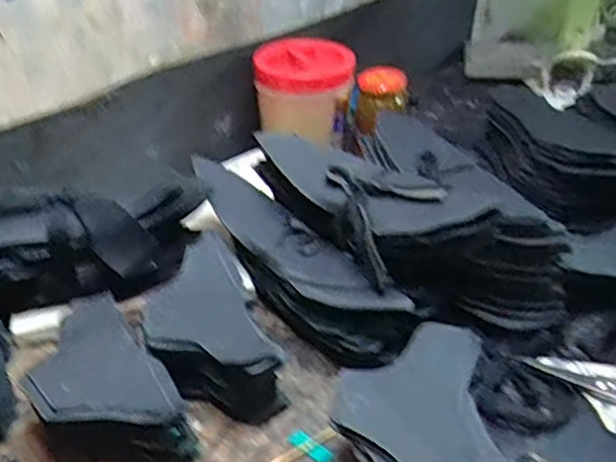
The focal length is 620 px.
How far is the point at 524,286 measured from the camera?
0.544 metres

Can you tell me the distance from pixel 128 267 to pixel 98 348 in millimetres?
84

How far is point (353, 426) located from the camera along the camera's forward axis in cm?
39.2

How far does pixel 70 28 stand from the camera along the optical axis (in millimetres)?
611

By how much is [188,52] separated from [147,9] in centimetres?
7.5

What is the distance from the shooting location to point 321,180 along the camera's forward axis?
21.62 inches

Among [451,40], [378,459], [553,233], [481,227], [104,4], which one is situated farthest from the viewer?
[451,40]

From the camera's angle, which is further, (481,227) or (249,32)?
(249,32)

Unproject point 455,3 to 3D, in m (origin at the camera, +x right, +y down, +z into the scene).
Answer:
(0.254, -0.395, 1.115)

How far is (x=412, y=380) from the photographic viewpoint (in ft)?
1.408

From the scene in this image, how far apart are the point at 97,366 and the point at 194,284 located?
0.356 ft

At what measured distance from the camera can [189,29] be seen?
72.3 cm

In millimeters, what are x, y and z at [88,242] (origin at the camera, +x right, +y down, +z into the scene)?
(-187, 10, 511)

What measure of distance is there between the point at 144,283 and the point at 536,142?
0.466 metres

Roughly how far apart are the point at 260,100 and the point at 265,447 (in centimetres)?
46.3

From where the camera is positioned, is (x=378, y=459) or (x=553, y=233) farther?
(x=553, y=233)

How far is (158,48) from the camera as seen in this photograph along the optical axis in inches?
27.33

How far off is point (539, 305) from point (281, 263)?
0.224 meters

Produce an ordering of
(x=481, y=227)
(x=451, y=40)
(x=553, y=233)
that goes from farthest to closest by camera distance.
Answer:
(x=451, y=40), (x=553, y=233), (x=481, y=227)

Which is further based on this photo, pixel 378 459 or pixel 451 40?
pixel 451 40

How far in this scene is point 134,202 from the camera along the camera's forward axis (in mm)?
515

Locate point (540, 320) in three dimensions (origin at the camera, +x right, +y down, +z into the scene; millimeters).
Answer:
(198, 77, 545)

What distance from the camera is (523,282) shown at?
1.778 feet
